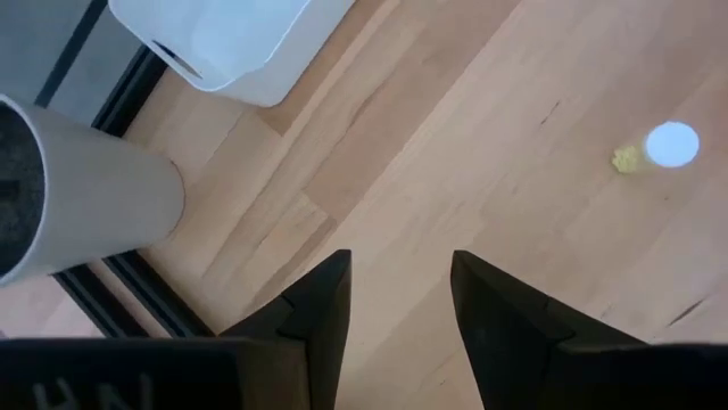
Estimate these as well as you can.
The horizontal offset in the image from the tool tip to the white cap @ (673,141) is 6.7 in to the right.
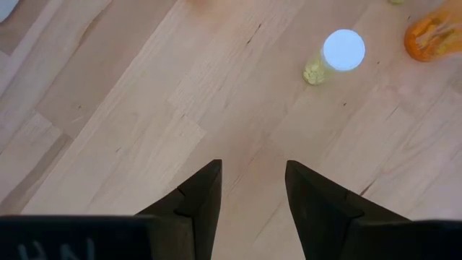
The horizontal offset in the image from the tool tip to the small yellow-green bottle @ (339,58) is 2.3 in to the right.
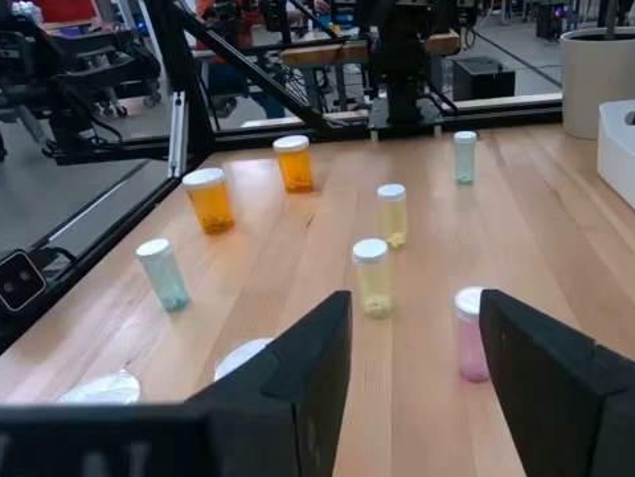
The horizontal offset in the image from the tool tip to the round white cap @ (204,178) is 8.2 in to the left.
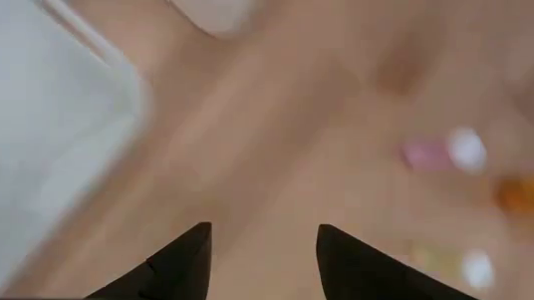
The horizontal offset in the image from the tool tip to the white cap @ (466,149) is 6.7 in to the right.
